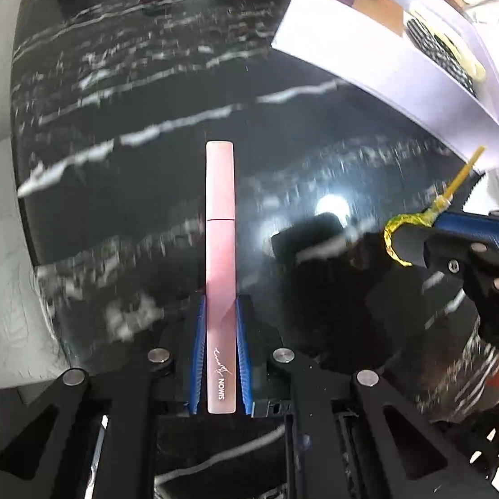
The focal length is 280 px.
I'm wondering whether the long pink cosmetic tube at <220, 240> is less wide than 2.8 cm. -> yes
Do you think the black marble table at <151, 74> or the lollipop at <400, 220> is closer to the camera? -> The lollipop is closer to the camera.
